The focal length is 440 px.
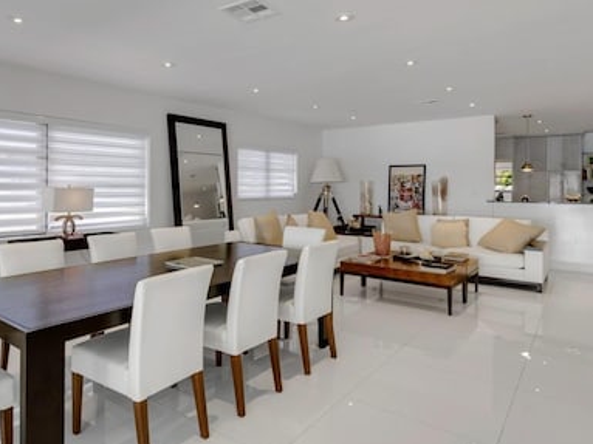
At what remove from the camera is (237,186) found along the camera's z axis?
699 centimetres

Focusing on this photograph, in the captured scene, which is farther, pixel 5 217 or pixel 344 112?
pixel 344 112

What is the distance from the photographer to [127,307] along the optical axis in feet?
6.85

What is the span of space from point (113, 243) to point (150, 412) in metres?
1.51

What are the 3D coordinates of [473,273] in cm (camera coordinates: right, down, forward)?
(198, 56, 546)

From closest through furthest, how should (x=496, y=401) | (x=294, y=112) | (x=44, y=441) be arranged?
(x=44, y=441), (x=496, y=401), (x=294, y=112)

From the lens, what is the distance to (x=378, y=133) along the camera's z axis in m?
8.85

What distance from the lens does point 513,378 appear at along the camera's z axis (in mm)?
3369

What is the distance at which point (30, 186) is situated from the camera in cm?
418

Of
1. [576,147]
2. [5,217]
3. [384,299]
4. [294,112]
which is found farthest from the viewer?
[576,147]

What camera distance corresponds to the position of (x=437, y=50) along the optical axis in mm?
3993

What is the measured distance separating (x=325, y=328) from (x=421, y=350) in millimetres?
822

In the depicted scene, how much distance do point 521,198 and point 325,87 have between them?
26.3ft

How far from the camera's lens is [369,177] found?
8955 mm

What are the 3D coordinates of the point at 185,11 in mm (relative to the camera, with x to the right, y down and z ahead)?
(-777, -1460, 2849)

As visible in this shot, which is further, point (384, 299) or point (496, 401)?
point (384, 299)

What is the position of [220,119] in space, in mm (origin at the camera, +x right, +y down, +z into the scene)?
(-1199, -1588, 6565)

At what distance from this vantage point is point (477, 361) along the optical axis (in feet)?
11.9

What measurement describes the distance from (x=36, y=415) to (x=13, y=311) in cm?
48

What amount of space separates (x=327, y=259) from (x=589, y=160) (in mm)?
9372

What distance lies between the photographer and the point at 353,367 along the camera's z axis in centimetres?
342

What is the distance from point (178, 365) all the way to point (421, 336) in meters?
2.57

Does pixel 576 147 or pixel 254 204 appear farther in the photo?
pixel 576 147
